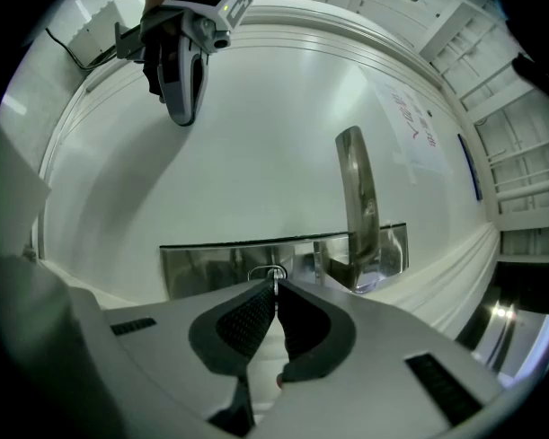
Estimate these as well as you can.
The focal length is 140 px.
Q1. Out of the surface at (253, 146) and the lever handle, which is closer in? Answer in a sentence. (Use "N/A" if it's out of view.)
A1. Of the two, the surface at (253, 146) and the lever handle, the one nearest the camera is the lever handle.

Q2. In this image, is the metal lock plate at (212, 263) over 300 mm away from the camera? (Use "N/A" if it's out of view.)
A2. no

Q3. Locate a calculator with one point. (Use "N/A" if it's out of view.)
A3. N/A

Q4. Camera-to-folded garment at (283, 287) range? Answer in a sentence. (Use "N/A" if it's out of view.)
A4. N/A

